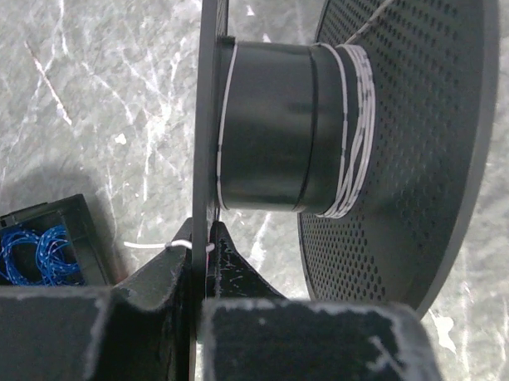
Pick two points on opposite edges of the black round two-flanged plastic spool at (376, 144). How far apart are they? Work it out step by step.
True size ~ 7.3 cm
Edges: (196, 136), (486, 149)
Size in pixels = sqrt((486 - 196)**2 + (149 - 136)**2) = 290 px
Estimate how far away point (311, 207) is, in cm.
16.1
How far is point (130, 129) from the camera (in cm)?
37.6
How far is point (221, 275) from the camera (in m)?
0.09
